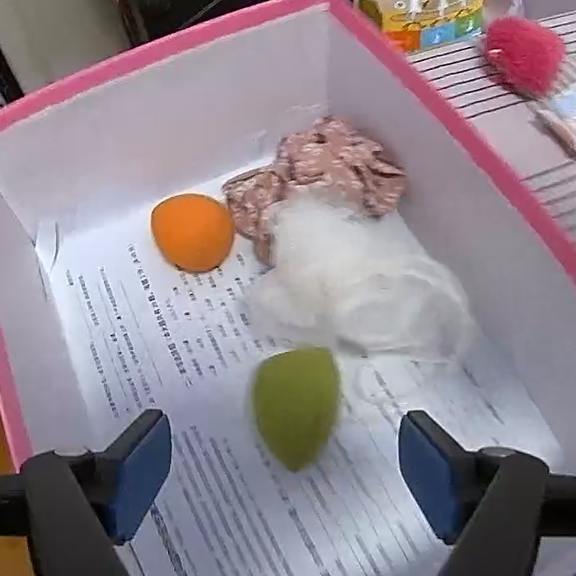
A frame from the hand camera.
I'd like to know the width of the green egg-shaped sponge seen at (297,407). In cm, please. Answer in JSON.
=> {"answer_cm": 3.8}
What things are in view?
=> A pink-rimmed box, printed paper, an orange rounded object, a green teardrop-shaped object, a white wispy bundle, a crumpled patterned cloth, a fuzzy pink object and two gripper fingers are in view.
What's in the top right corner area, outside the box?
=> It is a fuzzy, bright pink object on a striped surface.
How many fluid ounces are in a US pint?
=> 16 US fluid ounces
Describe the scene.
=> An open white box with a pink rim is lined with printed paper and holds a few soft-looking items. Two dark gripper fingers with blue pads reach in from the bottom of the picture. Outside the box, a fuzzy pink object and some other items sit on a striped surface.
